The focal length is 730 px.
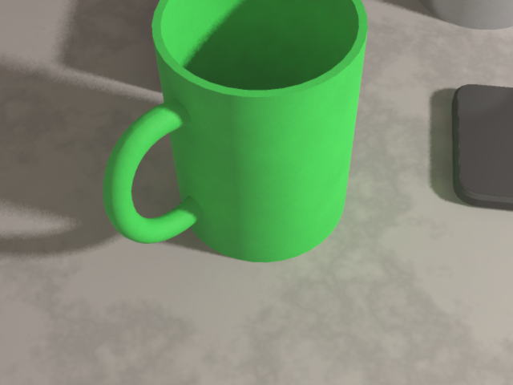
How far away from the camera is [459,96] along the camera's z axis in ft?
1.157

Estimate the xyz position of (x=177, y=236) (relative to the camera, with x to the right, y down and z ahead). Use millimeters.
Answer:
(-34, 19, 317)

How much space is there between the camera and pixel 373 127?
1.156 feet

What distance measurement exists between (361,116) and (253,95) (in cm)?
13.9

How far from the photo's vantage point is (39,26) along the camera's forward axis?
402mm

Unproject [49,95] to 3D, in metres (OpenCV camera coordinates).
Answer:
(-0.106, -0.050, 0.370)

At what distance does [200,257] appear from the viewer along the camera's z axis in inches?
12.20

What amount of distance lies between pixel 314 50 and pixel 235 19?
34 mm

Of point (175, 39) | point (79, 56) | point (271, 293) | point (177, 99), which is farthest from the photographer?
point (79, 56)

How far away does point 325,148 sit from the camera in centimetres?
26.1

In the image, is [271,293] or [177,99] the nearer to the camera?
[177,99]

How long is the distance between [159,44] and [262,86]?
0.286 ft

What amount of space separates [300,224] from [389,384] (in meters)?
0.070

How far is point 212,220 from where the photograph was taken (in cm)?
29.4

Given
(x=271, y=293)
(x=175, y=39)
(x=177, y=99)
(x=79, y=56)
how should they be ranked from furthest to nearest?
1. (x=79, y=56)
2. (x=271, y=293)
3. (x=175, y=39)
4. (x=177, y=99)

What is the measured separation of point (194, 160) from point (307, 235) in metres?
0.062

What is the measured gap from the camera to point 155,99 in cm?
36.7

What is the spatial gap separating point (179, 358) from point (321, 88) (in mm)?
121

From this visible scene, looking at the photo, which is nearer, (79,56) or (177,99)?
(177,99)

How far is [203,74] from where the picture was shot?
11.99 inches

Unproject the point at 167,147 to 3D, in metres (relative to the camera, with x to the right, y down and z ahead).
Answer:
(-0.042, -0.022, 0.348)

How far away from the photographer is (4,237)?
1.044 feet

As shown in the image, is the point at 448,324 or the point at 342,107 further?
the point at 448,324
